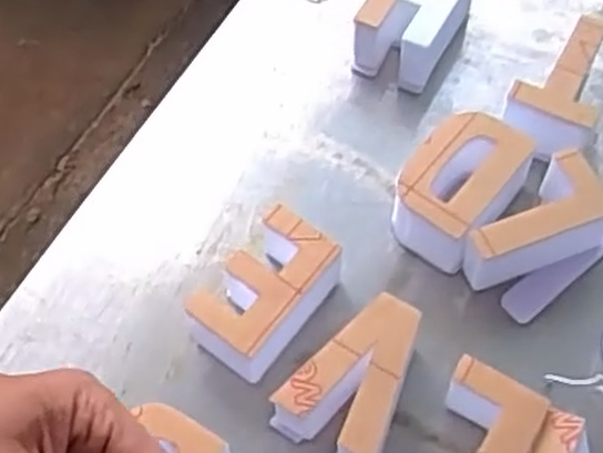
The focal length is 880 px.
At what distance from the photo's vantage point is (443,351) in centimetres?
51.6

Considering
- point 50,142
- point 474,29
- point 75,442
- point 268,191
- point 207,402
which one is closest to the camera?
point 75,442

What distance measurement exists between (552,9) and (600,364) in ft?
0.887

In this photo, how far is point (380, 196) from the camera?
1.845 feet

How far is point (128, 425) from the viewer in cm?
31.4

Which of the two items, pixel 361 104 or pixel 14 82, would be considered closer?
pixel 361 104

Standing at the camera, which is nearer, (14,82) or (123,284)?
(123,284)

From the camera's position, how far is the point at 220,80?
61.5 centimetres

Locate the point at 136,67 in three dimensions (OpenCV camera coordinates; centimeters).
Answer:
(-31.0, -30.0, 162.7)

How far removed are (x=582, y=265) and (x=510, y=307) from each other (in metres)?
0.053

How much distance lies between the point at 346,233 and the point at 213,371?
11.8 cm

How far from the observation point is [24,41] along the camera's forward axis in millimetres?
1686

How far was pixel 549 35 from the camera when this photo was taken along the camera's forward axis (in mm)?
623

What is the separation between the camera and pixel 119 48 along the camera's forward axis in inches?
65.30

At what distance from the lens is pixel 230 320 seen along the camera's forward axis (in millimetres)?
479

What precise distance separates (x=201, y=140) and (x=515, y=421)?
0.894 ft

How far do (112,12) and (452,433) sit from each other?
1413 millimetres

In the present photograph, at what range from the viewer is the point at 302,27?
0.638m

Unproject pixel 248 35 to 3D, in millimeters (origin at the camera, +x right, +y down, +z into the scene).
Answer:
(-38, -139, 634)

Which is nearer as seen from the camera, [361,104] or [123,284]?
[123,284]

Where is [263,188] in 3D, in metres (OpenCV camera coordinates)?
(-0.025, -0.025, 0.572)

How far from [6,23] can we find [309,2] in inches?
49.21

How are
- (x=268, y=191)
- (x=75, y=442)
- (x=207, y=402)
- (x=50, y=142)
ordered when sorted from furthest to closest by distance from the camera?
(x=50, y=142)
(x=268, y=191)
(x=207, y=402)
(x=75, y=442)
